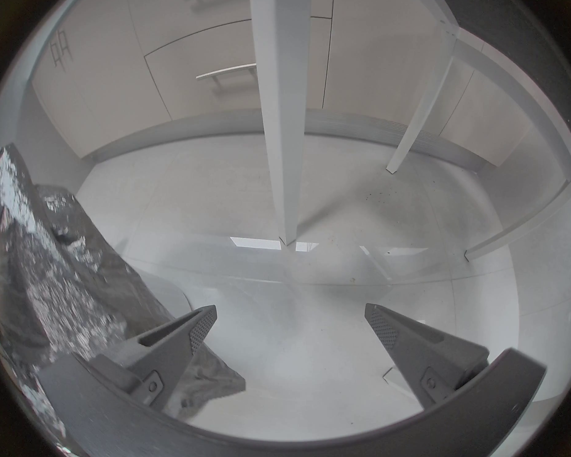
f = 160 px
Estimate how far from the lens the surface at <201, 193> is. -> Approximately 0.375 metres
Is the surface at <263, 184> or is the surface at <296, 173> the farther one from the camera? -> The surface at <263, 184>
How far away does the surface at <329, 291> sit from the point where this was shot? -> Approximately 0.270 metres
If I'm looking through this camera, how far away is the surface at <431, 182>? -> Approximately 0.383 metres
distance from camera to the surface at <192, 134>? -> Approximately 0.488 metres
The surface at <432, 238> is how far from the camera? -> Approximately 0.305 metres
Compute the norm of the vector from the surface at <263, 184> to the surface at <192, 134>. -> Approximately 0.392 metres
What's the distance between the surface at <296, 173> and the surface at <431, 182>? -> Approximately 0.516 metres
